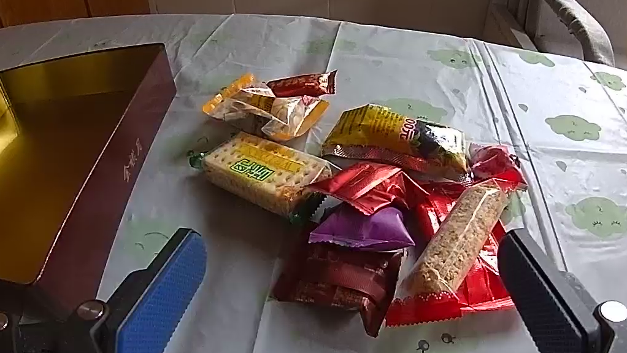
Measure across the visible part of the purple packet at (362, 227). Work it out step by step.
Actual span ≈ 4.9 cm
Edges: (318, 225), (406, 229)
Apparent span = sqrt((406 - 318)^2 + (229 - 225)^2) = 88 px
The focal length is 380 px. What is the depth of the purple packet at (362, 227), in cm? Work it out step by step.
Distance from the camera = focal length * actual span / apparent span = 380 * 4.9 / 88 = 21.2 cm
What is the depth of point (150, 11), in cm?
147.4
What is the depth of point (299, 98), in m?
0.319
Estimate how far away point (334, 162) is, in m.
0.294
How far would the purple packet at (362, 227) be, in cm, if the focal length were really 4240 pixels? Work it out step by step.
Distance from the camera = focal length * actual span / apparent span = 4240 * 4.9 / 88 = 236.1 cm
